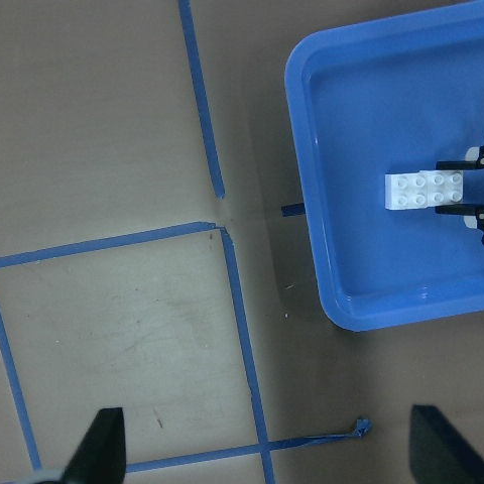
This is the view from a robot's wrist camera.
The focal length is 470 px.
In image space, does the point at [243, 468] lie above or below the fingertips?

below

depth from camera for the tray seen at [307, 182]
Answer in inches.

16 inches

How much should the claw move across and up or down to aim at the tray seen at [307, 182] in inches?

2 inches to the right and 3 inches up

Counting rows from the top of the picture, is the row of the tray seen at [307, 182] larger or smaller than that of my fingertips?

smaller

